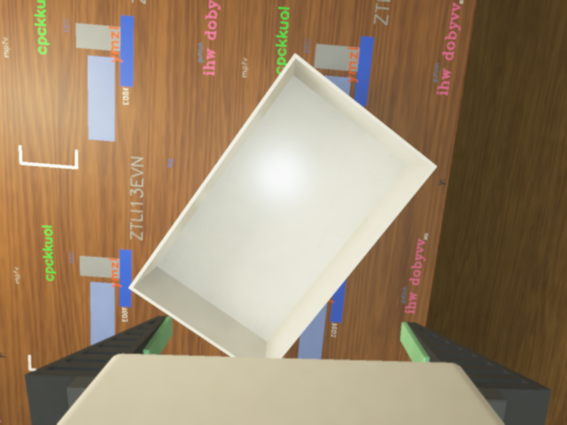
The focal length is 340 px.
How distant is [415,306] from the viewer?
45.6 cm

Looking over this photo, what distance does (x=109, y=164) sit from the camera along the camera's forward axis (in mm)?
424

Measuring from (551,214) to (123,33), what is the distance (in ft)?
2.498

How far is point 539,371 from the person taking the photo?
644 millimetres

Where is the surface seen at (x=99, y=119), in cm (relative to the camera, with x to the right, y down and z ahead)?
(-22.2, -11.3, 41.5)

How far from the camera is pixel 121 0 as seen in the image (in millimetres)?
394

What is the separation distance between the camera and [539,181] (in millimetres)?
684

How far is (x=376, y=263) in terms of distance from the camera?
0.446 m

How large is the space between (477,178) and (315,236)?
0.668 metres

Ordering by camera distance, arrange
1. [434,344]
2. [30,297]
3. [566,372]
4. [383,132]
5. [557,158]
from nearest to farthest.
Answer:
[434,344] → [383,132] → [30,297] → [566,372] → [557,158]

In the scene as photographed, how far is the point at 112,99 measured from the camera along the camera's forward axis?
412mm

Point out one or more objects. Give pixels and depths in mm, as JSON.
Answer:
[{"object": "bin", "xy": [282, 217], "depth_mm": 433}]

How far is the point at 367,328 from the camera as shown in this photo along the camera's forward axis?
0.461 metres

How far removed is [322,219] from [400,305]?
157mm

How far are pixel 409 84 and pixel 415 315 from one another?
0.966ft

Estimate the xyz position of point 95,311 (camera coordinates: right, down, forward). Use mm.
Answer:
(-249, 131, 456)

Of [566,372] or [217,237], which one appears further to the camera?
[566,372]

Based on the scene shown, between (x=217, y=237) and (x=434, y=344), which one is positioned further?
(x=217, y=237)
